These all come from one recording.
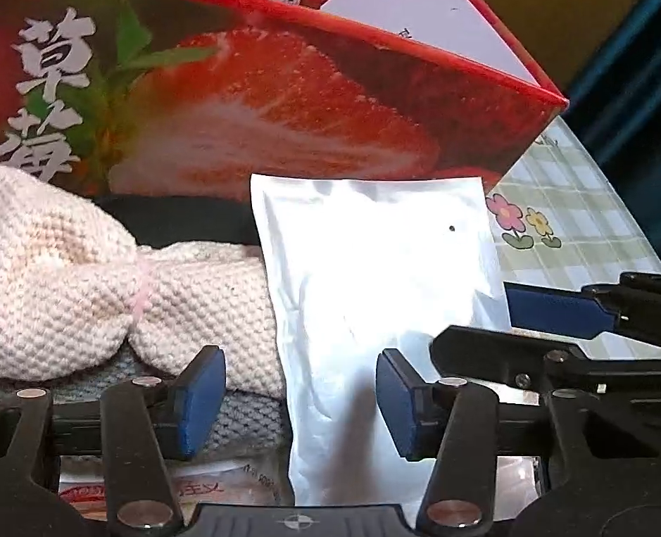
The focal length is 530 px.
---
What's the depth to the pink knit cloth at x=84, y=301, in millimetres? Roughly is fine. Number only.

151

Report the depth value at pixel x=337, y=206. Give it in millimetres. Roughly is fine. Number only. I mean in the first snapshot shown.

201

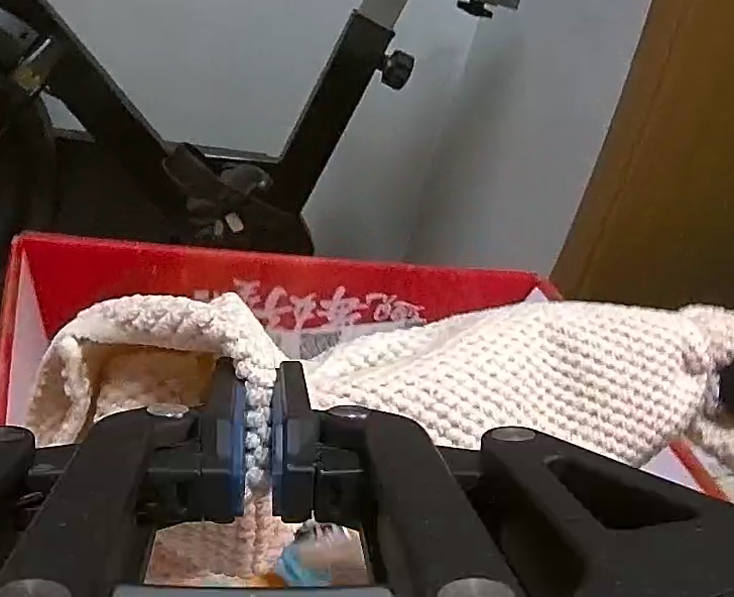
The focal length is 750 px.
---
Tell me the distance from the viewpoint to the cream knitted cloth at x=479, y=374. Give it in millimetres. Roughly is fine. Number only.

191

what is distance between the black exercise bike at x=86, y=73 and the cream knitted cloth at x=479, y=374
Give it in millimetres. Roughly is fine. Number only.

905

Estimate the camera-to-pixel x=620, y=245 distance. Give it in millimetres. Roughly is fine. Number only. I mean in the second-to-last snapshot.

469

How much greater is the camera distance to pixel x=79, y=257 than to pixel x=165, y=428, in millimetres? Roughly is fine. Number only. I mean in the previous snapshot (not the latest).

62

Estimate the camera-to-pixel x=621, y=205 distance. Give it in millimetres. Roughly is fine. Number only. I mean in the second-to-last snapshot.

526

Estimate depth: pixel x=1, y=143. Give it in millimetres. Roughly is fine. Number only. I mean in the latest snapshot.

946

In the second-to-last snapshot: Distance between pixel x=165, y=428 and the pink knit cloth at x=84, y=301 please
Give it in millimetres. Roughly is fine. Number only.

74

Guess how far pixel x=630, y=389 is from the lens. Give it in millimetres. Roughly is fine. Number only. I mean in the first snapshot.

136

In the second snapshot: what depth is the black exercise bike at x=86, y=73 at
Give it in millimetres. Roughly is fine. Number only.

934

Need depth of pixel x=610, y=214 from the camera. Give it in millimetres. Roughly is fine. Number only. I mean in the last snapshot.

793

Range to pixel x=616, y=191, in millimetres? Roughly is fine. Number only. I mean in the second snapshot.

786

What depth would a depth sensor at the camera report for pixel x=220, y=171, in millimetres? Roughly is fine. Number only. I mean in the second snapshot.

916

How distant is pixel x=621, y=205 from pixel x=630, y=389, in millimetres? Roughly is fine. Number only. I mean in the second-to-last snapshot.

469

